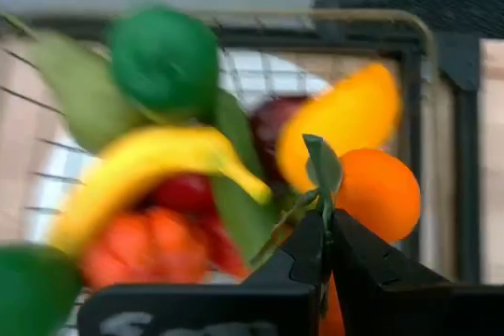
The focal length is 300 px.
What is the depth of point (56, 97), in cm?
20.4
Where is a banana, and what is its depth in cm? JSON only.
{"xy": [159, 150], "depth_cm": 18.9}
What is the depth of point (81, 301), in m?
0.17
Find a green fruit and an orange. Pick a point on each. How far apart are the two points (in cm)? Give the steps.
Green fruit: pixel (163, 45), depth ≈ 15.3 cm
Orange: pixel (379, 191), depth ≈ 11.9 cm
Difference in the image plane ≈ 12.3 cm
Depth difference = 15.3 - 11.9 = 3.4 cm
Total distance = √(difference in the image plane² + depth difference²) = √(12.3² + 3.4²) = 12.8 cm
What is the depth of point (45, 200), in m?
0.31
